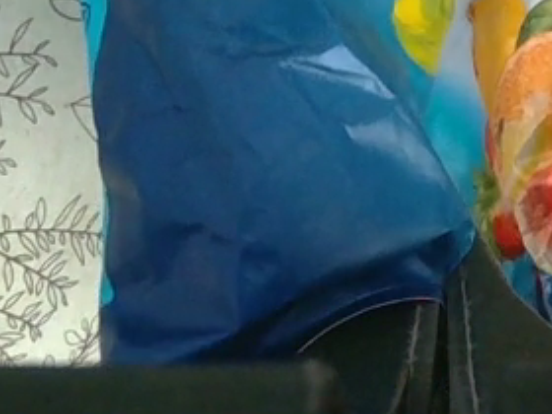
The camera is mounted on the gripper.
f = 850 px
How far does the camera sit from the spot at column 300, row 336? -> 9.5 cm.
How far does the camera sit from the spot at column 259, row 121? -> 9.8 cm.
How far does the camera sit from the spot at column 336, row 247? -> 9.7 cm.
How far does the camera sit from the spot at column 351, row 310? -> 9.8 cm.
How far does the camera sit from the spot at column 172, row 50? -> 10.0 cm.
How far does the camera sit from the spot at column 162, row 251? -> 10.0 cm.
